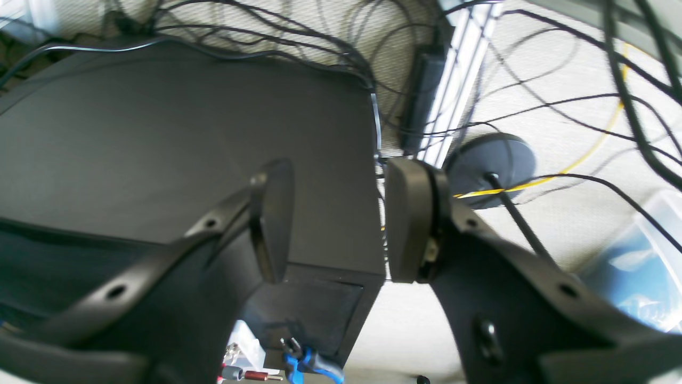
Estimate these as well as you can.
From this vantage point, how far off is the spot at [341, 166]? Tell me briefly.
I'd estimate 32.7 cm.
From this vantage point, how far off is the spot at [300, 138]? Tell me briefly.
I'd estimate 35.6 cm.
From this vantage point, how far off is the spot at [364, 239]? Tell me briefly.
I'd estimate 25.0 cm.
From this vantage point, how far off is the spot at [437, 320]? Tell me briefly.
I'd estimate 120.5 cm.
From this vantage point, how far off is the spot at [107, 260]? Tell me briefly.
I'd estimate 22.9 cm.
From this vantage point, how far off is the spot at [257, 54]? Tell me briefly.
I'd estimate 54.1 cm.
What is the distance between the spot at [437, 320] and the spot at [341, 166], measured point to point? Tell me briefly.
110.8 cm
what depth is the spot at [83, 238] at
Tell me briefly.
Approximately 21.2 cm.
